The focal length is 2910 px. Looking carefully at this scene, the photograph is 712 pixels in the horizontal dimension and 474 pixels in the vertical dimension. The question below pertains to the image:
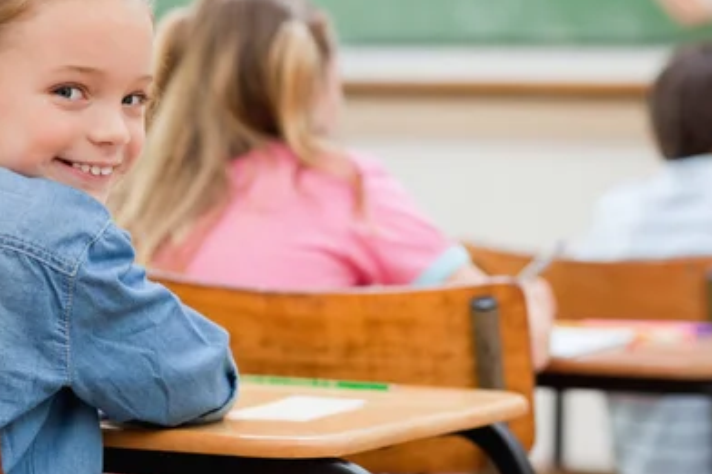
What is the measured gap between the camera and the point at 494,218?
8.01 m

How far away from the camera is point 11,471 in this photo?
2271mm

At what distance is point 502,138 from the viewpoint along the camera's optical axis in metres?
7.88

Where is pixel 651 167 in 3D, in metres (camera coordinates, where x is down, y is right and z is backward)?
(-0.18, 0.77, -7.65)

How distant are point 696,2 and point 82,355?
17.8 feet

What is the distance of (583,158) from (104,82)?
17.8ft

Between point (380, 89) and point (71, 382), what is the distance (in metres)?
5.76

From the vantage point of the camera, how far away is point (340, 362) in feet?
10.3

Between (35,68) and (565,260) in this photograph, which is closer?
(35,68)

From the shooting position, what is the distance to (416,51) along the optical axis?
26.2 feet

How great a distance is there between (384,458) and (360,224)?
354mm

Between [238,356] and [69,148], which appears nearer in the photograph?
[69,148]

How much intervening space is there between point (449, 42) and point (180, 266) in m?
4.41

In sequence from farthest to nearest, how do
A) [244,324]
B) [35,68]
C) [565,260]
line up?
[565,260]
[244,324]
[35,68]

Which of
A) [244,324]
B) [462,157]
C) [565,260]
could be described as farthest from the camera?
[462,157]

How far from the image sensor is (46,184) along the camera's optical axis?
2.28 metres

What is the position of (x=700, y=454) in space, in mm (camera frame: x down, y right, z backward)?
(331, 523, -4438)

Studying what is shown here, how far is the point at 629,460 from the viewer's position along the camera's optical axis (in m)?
4.59

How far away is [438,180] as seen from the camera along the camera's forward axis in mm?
8068

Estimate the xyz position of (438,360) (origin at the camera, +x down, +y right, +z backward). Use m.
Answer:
(0.13, 0.09, -3.14)

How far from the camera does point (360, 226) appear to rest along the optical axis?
11.7 ft

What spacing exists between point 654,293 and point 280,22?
0.82 metres

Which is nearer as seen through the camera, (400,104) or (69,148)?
(69,148)
